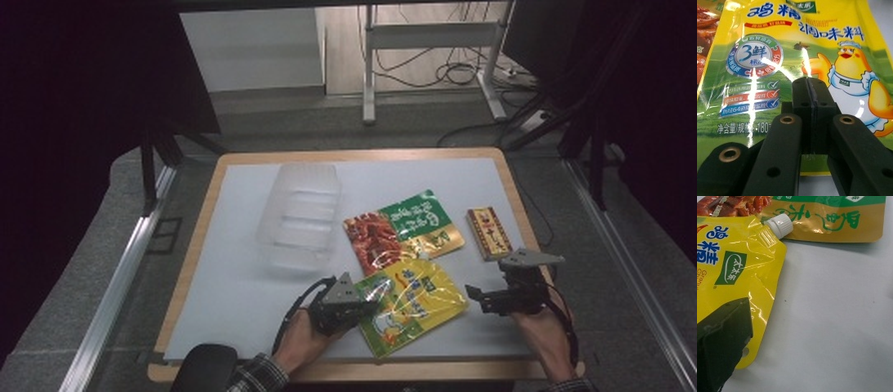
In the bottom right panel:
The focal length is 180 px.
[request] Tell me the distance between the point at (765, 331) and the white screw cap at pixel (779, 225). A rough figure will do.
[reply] 0.10 m
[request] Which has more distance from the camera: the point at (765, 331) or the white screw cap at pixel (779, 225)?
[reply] the white screw cap at pixel (779, 225)
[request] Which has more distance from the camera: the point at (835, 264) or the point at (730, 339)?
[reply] the point at (835, 264)
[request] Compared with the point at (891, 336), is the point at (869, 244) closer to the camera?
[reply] no
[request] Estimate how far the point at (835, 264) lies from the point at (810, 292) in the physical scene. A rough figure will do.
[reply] 0.04 m
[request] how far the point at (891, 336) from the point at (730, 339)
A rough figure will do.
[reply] 0.11 m
